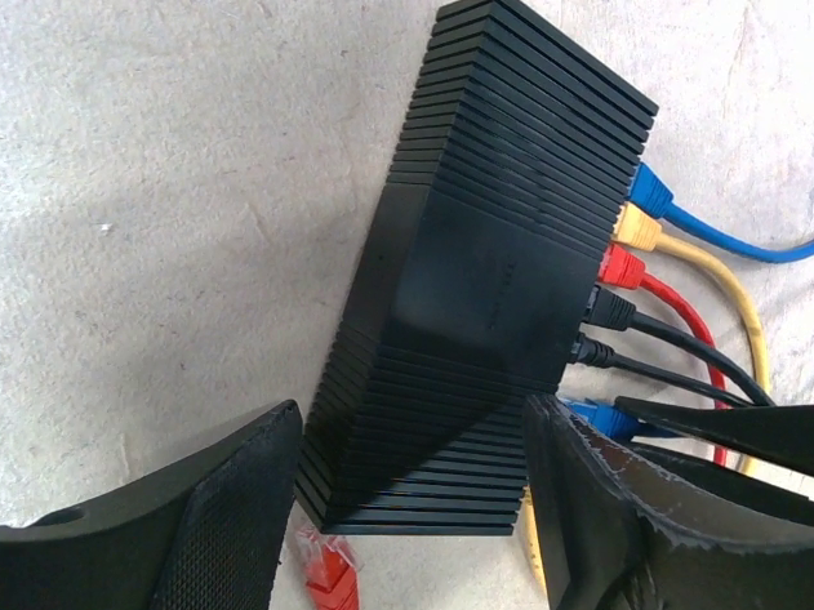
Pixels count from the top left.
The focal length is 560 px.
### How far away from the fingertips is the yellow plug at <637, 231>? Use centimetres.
9.4

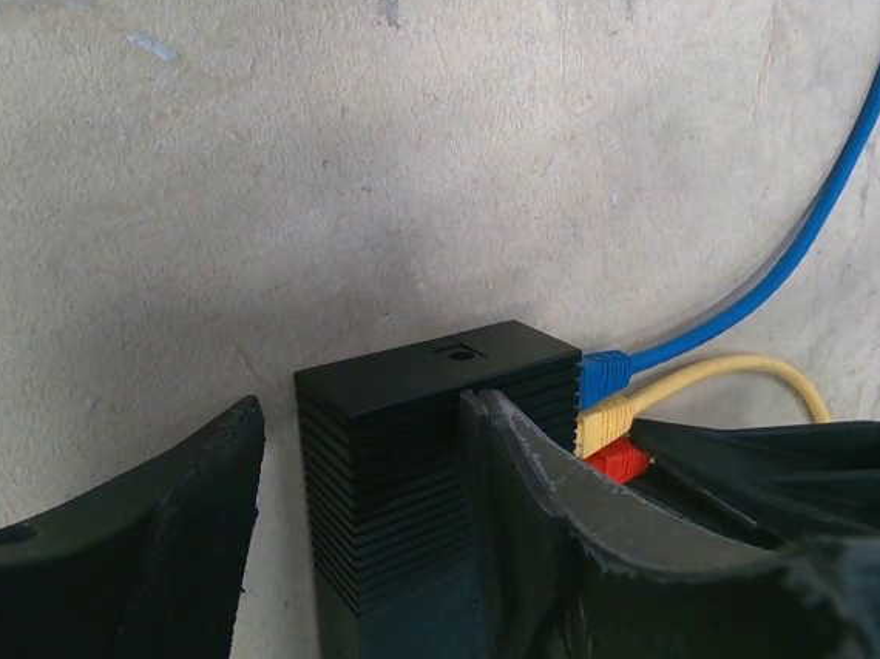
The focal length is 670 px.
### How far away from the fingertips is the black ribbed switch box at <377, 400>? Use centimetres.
0.7

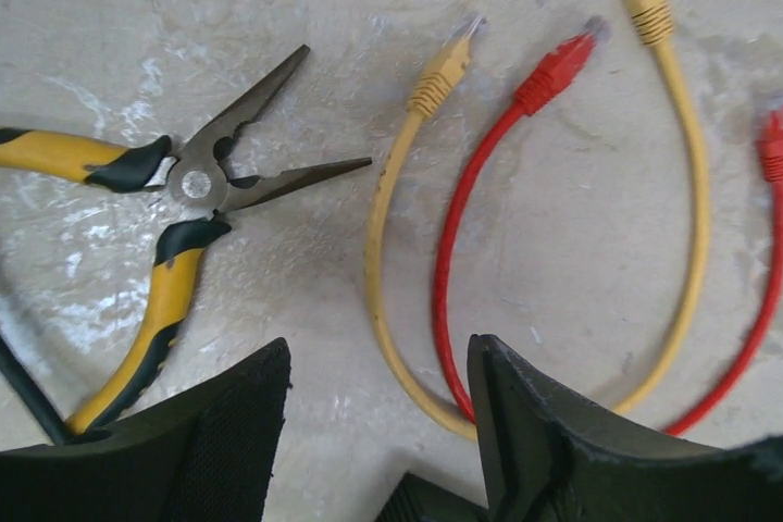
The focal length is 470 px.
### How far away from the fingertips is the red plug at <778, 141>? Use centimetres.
20.3

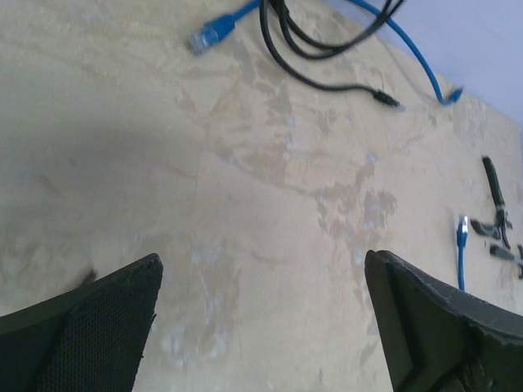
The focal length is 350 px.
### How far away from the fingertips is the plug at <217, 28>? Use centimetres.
16.7

